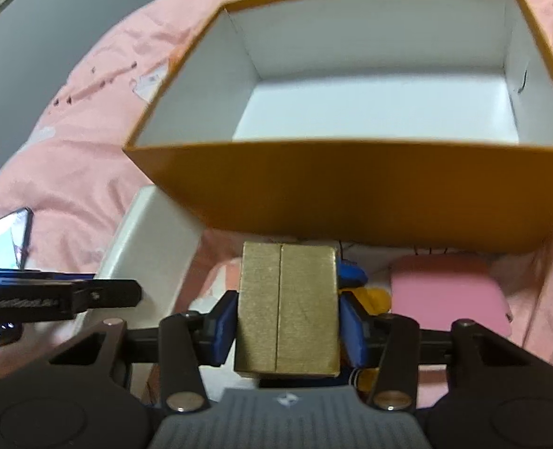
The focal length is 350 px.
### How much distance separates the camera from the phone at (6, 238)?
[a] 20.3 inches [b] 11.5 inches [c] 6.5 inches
b

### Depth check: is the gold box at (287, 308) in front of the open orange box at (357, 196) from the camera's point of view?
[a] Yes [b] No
a

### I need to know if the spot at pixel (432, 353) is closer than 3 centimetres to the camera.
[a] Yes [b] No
b

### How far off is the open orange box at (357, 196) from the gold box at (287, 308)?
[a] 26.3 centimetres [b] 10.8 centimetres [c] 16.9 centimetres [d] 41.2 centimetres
b

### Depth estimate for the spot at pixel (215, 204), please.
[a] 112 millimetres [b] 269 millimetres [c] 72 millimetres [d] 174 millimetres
b

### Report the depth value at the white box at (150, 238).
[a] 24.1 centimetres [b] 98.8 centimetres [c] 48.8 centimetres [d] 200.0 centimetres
a

